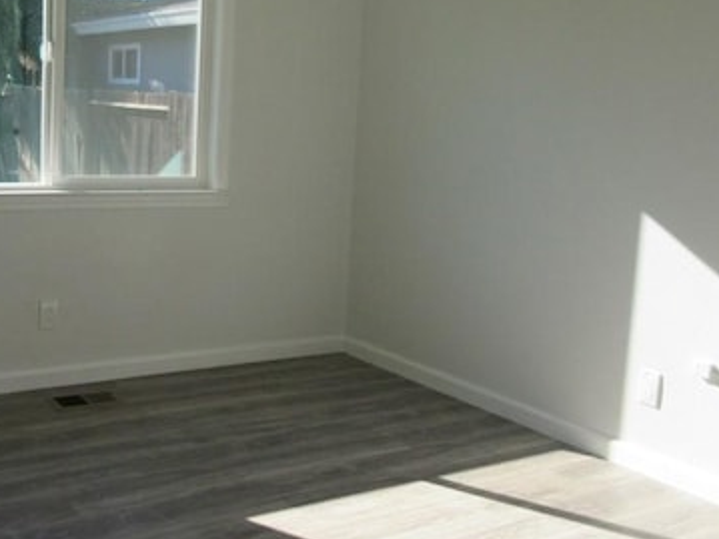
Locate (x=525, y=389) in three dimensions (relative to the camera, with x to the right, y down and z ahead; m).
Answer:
(0.71, 0.51, 3.91)

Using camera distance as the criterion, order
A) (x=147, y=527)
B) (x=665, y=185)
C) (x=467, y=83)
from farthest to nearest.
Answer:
(x=467, y=83) > (x=665, y=185) > (x=147, y=527)

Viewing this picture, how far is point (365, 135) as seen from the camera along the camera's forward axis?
470 cm

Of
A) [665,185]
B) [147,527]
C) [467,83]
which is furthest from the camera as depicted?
[467,83]

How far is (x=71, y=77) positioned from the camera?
3.94 meters

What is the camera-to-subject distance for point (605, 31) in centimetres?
345

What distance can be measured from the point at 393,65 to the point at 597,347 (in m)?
1.78

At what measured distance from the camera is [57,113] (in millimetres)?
3873

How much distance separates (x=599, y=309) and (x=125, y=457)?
1.91 metres

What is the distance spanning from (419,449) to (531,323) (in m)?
0.76

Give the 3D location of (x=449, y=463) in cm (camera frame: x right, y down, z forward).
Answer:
(33, 73, 342)

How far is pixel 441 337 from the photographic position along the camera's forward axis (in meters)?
4.32

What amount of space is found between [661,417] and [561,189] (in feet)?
3.15

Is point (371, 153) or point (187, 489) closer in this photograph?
point (187, 489)

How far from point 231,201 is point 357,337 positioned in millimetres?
1053

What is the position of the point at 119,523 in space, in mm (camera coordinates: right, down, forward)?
(-745, 785, 2736)

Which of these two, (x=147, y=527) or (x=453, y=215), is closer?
(x=147, y=527)

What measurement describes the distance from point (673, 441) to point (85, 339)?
2.54m

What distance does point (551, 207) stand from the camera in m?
3.73

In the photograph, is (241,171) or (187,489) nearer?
(187,489)

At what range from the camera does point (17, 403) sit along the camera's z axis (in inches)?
147

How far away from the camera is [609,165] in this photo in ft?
11.4

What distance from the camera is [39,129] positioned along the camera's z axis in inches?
152
